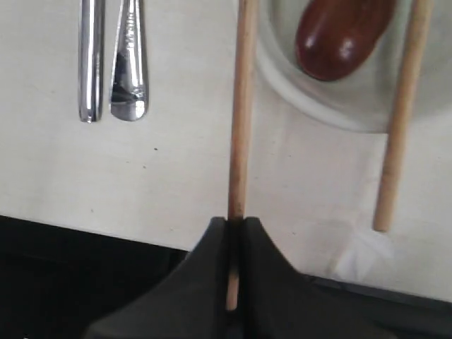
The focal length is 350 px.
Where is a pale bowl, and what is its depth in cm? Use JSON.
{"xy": [297, 95], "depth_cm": 14.3}
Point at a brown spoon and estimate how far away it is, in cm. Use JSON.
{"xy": [342, 32], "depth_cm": 16.4}
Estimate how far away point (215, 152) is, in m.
0.201
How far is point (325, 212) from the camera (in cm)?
21.0
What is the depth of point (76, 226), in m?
0.207
